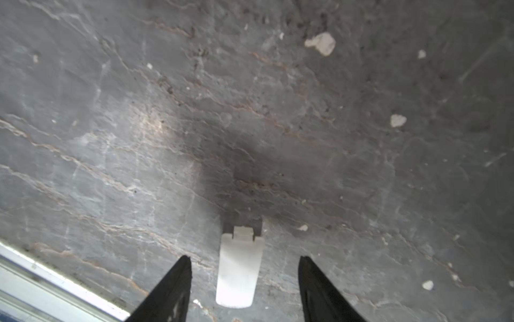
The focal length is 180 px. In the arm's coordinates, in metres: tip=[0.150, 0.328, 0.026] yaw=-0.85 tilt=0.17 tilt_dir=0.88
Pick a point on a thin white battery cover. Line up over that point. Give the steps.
Thin white battery cover: at (239, 273)
Spot straight below the gripper: (244, 252)
Offset right in the picture ≈ -0.003 m
Offset up in the picture ≈ -0.014 m
Picture right, in the arm's axes = (cos(yaw), sin(yaw)) = (cos(-0.85), sin(-0.85)) = (0.660, -0.751)
Picture up, in the arm's axes = (-sin(yaw), cos(yaw)) = (0.751, 0.660)
Move = offset right · picture right + offset up · picture up = -0.003 · (0.660, -0.751) + (-0.014) · (0.751, 0.660) = (-0.012, -0.007) m
Goal = tip + move = (0.150, 0.328) + (-0.012, -0.007) = (0.138, 0.321) m
Length of the move = √((-0.012)² + (-0.007)²) = 0.014 m
Lined up already (within 0.02 m)? 0.014 < 0.02, so yes
